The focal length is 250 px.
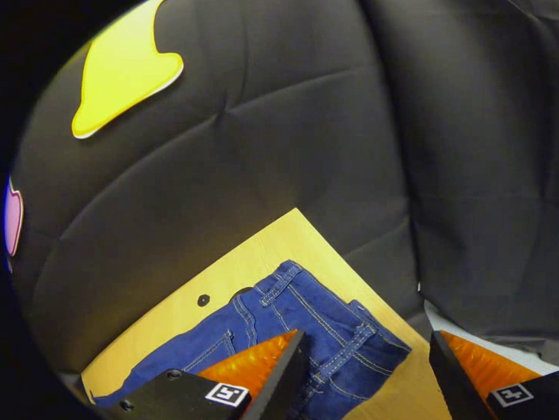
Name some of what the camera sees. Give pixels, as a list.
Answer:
- jeans (324,334)

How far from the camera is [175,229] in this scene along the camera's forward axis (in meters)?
0.346

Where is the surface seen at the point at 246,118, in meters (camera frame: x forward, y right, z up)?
(0.310, -0.053, 0.138)

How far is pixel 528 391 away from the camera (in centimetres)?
2.5

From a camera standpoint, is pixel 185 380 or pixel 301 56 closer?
pixel 185 380

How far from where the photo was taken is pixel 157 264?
0.357m

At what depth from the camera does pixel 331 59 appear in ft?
0.987

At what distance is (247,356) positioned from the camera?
109 millimetres

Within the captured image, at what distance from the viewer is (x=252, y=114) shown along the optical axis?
1.020 feet

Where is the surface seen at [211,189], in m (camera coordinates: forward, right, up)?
(0.343, -0.100, 0.034)

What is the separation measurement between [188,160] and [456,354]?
13.62 inches

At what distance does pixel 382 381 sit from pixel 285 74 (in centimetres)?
40.5

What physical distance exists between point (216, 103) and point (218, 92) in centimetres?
1.6

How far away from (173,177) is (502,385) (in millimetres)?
372

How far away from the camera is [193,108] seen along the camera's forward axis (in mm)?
275

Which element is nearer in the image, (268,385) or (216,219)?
(268,385)

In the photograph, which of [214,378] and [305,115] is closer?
[214,378]

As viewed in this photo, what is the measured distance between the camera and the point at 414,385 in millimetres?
120
